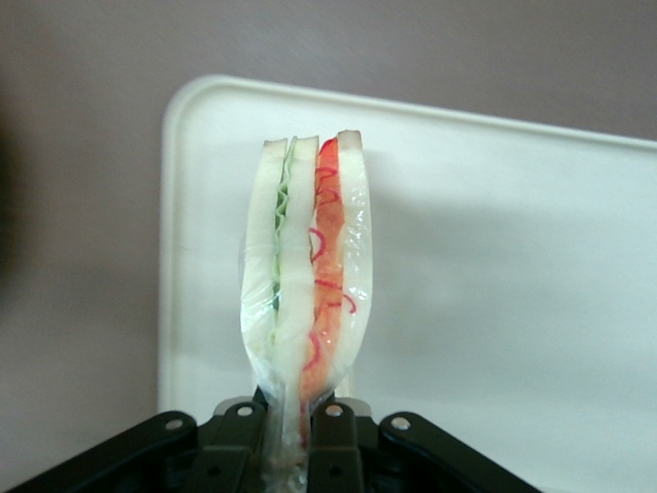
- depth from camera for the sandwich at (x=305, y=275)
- About 13.0 centimetres
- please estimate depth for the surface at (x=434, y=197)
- About 23.9 centimetres
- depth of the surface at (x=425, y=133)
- About 22.9 centimetres
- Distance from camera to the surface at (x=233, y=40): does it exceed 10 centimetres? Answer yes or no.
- Yes
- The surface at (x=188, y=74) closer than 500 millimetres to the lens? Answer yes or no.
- Yes
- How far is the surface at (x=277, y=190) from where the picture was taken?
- About 14.6 centimetres
